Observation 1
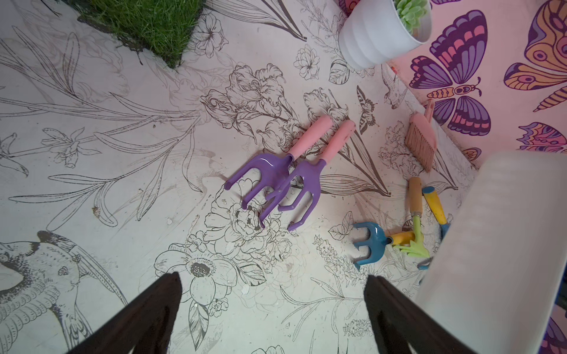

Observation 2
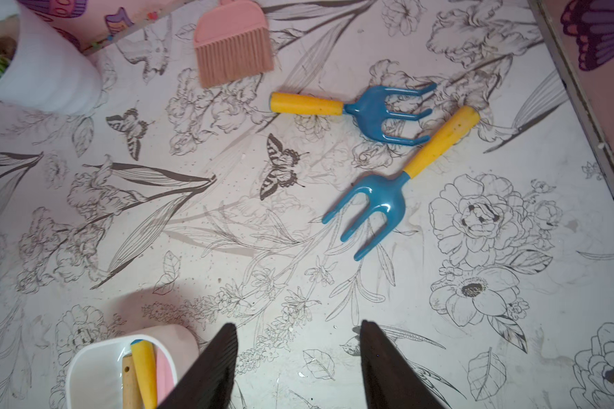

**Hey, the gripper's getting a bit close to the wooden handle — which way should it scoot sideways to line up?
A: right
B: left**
A

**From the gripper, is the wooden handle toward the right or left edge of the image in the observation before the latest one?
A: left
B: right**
B

